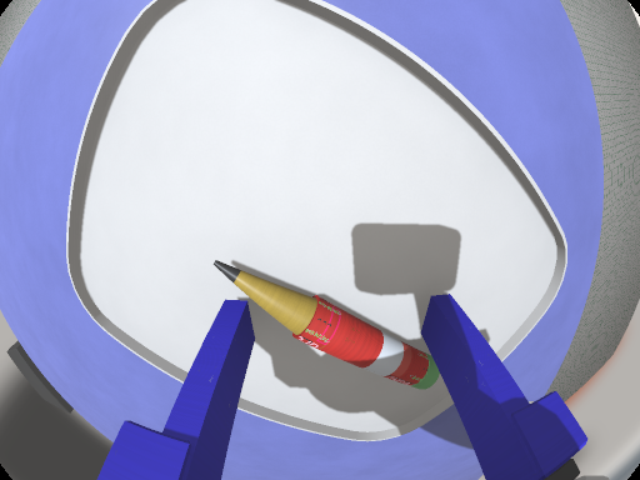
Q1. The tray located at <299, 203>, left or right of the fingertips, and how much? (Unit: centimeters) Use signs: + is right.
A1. -1.6

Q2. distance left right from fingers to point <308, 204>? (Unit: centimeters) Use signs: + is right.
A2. -1.3

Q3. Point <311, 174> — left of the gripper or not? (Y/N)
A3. Y.

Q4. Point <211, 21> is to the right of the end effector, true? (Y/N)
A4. N.

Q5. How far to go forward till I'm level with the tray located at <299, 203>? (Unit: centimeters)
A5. 0.7

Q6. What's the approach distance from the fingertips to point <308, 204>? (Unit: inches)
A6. 0.3

